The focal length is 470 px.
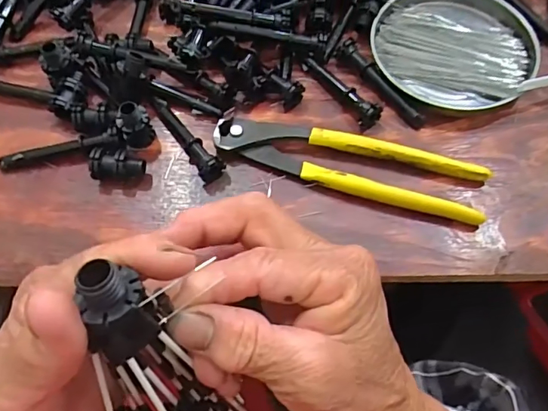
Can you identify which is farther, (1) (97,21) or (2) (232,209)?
(1) (97,21)

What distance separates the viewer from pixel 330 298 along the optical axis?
196 mm

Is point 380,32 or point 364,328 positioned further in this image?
point 380,32

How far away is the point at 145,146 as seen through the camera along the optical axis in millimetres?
373

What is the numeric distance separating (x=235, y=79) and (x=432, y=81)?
164mm

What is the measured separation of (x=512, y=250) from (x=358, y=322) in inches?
7.77

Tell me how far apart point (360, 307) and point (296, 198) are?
0.17m

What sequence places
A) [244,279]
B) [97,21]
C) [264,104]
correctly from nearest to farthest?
1. [244,279]
2. [264,104]
3. [97,21]

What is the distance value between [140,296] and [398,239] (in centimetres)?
22.3

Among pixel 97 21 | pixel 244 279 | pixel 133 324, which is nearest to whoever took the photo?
pixel 133 324

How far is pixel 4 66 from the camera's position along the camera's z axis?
0.41 metres

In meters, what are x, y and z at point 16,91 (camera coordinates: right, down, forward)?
(-0.212, -0.093, 0.389)

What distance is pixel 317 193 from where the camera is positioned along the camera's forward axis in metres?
0.35

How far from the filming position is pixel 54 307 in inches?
5.94

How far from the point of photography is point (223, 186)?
1.176ft

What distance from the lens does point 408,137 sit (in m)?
0.38

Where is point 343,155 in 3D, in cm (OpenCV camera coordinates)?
(5.4, -3.9, 36.8)

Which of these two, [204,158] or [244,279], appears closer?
[244,279]

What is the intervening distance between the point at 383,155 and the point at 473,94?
0.10 metres

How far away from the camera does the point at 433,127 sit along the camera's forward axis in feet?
1.25

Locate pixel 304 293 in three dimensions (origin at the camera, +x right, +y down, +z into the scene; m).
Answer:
(0.013, 0.036, 0.195)

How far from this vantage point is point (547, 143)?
37.2 cm

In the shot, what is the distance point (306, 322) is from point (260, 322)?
0.066 ft
